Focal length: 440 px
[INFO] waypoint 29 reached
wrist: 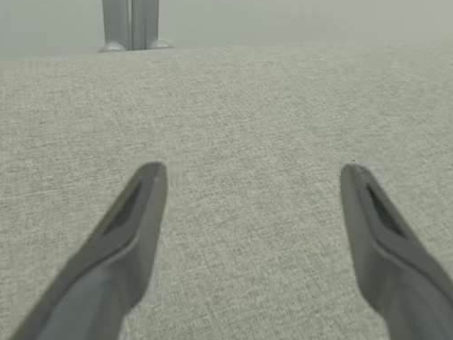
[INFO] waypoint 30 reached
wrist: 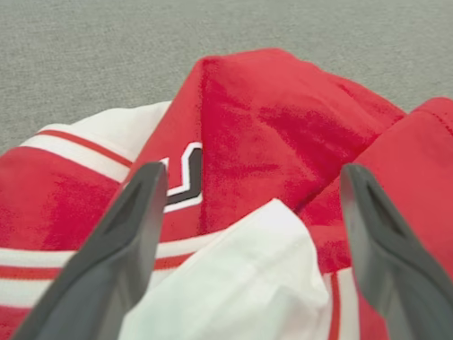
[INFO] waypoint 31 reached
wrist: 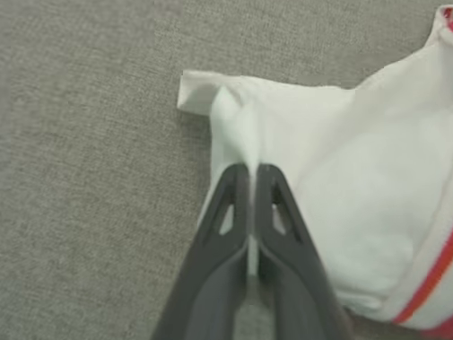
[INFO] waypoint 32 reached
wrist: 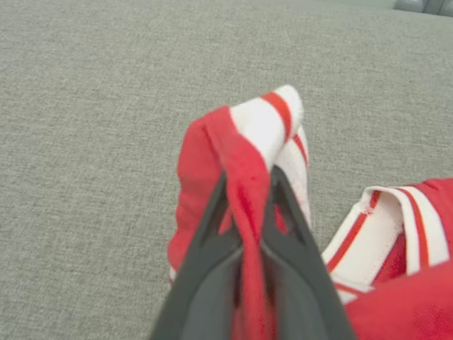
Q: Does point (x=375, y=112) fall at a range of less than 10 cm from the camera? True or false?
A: false
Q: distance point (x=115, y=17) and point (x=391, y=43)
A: 19.2 cm
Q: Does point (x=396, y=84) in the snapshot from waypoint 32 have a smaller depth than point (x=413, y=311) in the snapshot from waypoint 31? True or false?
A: false
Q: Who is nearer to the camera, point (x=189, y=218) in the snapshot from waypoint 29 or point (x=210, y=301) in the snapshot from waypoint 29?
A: point (x=210, y=301) in the snapshot from waypoint 29
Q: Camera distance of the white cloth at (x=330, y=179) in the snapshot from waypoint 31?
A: 11.6 cm
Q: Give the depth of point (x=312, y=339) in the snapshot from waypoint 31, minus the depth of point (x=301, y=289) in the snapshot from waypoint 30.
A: -6.9 cm
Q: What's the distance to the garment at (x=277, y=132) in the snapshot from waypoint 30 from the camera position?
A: 18.2 cm
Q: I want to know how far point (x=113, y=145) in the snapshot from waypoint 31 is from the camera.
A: 15.6 cm
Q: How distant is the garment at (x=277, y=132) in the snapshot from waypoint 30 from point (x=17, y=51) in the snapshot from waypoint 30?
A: 18.1 cm
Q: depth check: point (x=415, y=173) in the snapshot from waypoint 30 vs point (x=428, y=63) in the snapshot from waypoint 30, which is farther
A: point (x=428, y=63) in the snapshot from waypoint 30
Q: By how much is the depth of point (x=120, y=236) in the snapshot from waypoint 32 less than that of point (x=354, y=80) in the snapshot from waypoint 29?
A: 12.2 cm
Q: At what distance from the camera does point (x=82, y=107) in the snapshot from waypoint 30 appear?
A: 23.6 cm
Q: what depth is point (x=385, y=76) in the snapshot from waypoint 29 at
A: 32.5 cm
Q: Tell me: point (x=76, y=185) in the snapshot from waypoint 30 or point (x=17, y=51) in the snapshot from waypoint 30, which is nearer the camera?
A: point (x=76, y=185) in the snapshot from waypoint 30
